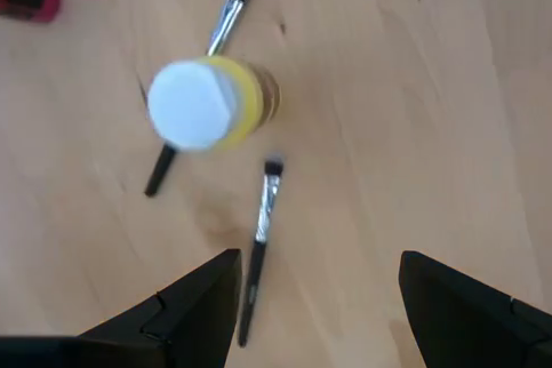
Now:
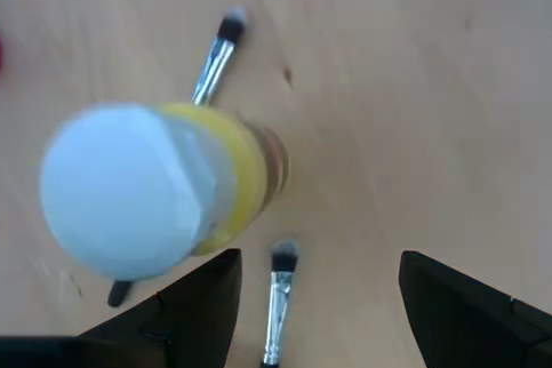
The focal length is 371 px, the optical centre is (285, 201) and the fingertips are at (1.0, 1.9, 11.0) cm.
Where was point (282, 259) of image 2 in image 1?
[272, 166]
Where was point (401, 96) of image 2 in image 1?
[368, 51]
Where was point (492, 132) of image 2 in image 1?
[431, 82]
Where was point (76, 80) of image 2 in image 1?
[120, 24]
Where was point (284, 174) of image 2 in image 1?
[275, 103]
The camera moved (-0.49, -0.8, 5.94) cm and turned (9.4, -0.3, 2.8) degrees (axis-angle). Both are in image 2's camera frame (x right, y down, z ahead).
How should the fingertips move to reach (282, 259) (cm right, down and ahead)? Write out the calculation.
Match in image 1: (272, 166)
Lens distortion: small
With the camera's turn undone = (272, 166) rotated by (-9.4, 0.3, -2.8) degrees = (274, 228)
Shift in y = 228 - 259 = -31 px
Pixels from centre = 228 - 201 = 27 px
Depth = (focal length * move down - pixels from centre * move ahead) / shift = (371 * (-0.8) - 27 * 5.94) / (-31) = (-296.8 - 160.38) / (-31) = -457.18 / (-31) = 14.7 cm
Right of the camera = (x - centre x) * depth / focal length = (282 - 285) * 14.7 / 371 = -0.1 cm
Down from the camera = (y - centre y) * depth / focal length = (259 - 201) * 14.7 / 371 = 2.3 cm
Offset = (right, down, depth) - fingertips = (-0.1, 2.3, 14.7) - (1.0, 1.9, 11.0) = (-1.1, 0.4, 3.7) cm
Would the fingertips close on that exact spot? no
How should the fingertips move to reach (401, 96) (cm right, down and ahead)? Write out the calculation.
Match in image 1: (368, 51)
Lens distortion: small
With the camera's turn undone = (368, 51) rotated by (-9.4, 0.3, -2.8) degrees = (360, 114)
Shift in x = 360 - 401 = -41 px
Pixels from centre = 360 - 285 = 75 px
Depth = (focal length * move right - pixels from centre * move ahead) / shift = (371 * (-0.49) - 75 * 5.94) / (-41) = (-181.79 - 445.5) / (-41) = -627.29 / (-41) = 15.3 cm
Right of the camera = (x - centre x) * depth / focal length = (401 - 285) * 15.3 / 371 = 4.8 cm
Down from the camera = (y - centre y) * depth / focal length = (96 - 201) * 15.3 / 371 = -4.3 cm
Offset = (right, down, depth) - fingertips = (4.8, -4.3, 15.3) - (1.0, 1.9, 11.0) = (3.8, -6.2, 4.3) cm
Would the fingertips close on that exact spot? no
